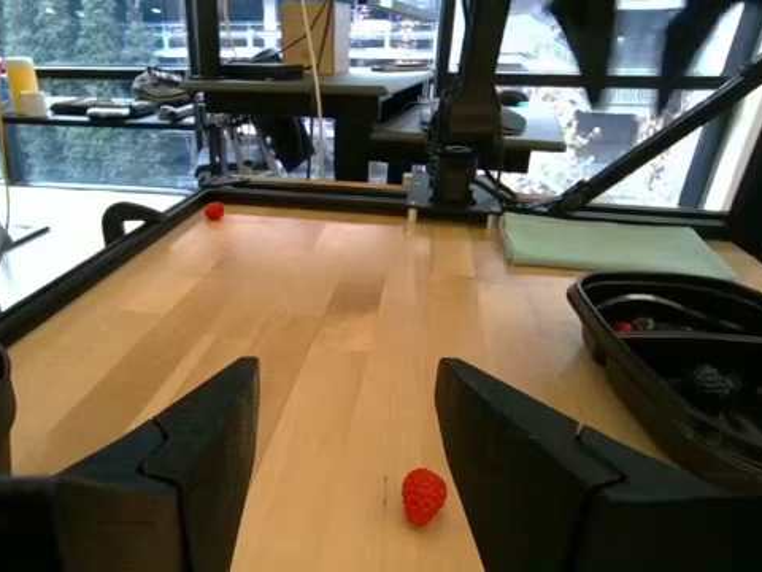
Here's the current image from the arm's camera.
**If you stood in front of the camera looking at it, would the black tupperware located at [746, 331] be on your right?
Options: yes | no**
no

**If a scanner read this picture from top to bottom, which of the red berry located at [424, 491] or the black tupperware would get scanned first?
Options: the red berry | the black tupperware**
the black tupperware

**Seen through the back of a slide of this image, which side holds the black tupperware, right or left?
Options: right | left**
left

